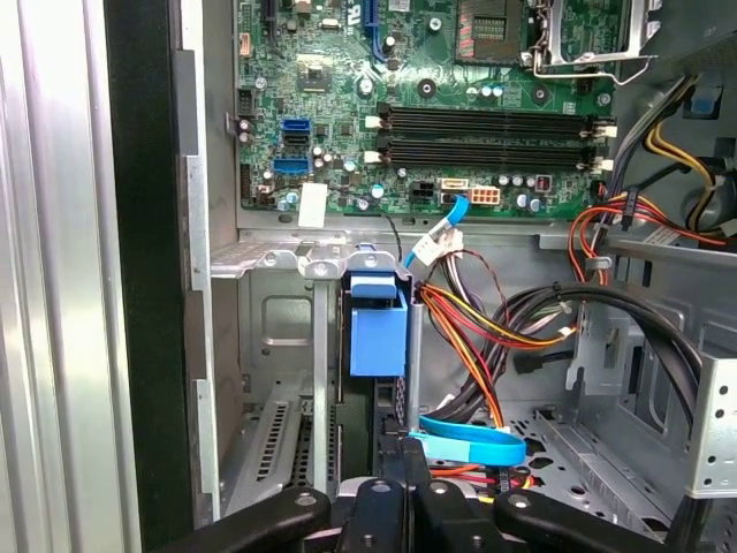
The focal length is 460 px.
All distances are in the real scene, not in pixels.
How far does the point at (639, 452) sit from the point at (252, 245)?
26.2 cm.
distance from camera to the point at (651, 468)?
26.1 cm.
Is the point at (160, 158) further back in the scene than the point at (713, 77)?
No.
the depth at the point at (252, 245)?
26.7 cm.
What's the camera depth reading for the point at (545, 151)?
29.9 cm.
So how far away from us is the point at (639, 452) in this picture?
27.2 cm.
